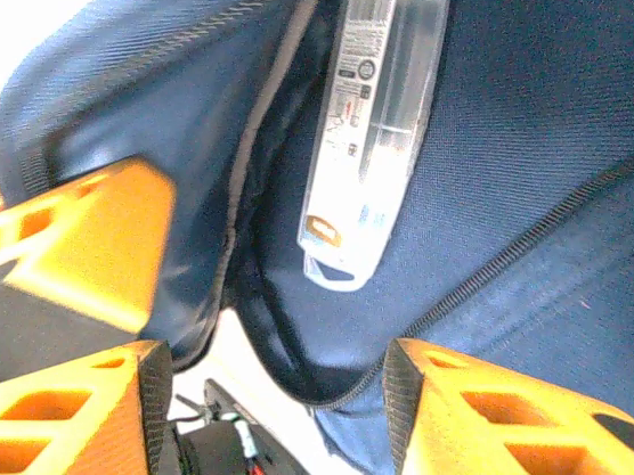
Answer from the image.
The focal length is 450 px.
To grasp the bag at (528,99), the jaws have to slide right.
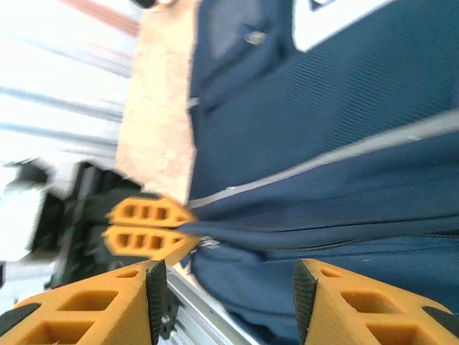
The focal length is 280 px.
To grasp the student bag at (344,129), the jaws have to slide right.
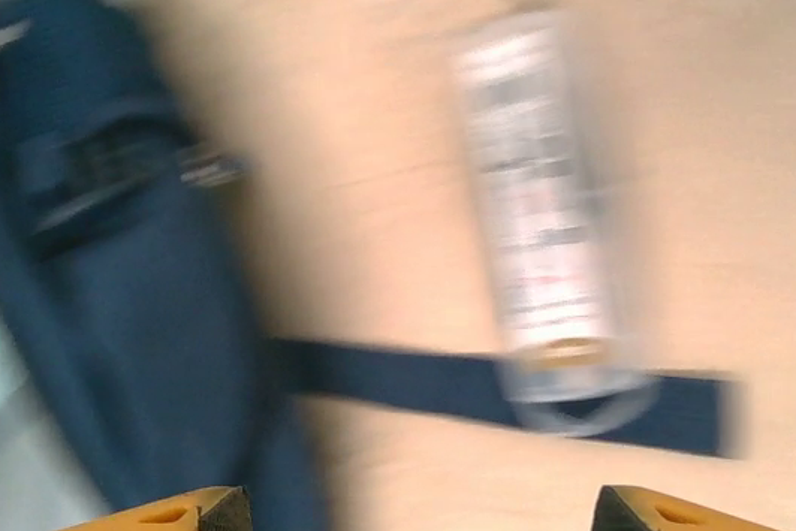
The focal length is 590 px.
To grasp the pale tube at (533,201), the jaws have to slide right.
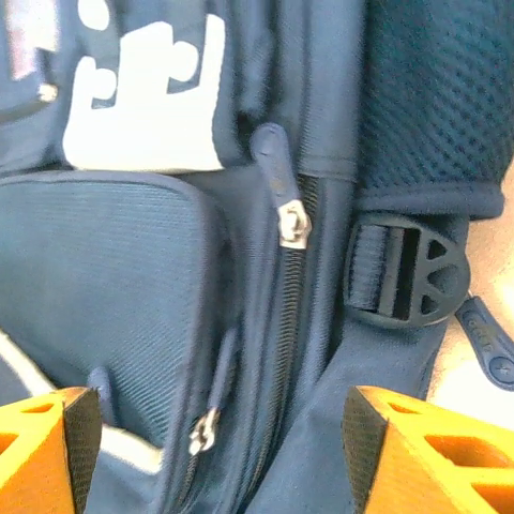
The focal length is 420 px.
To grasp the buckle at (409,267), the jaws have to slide right.
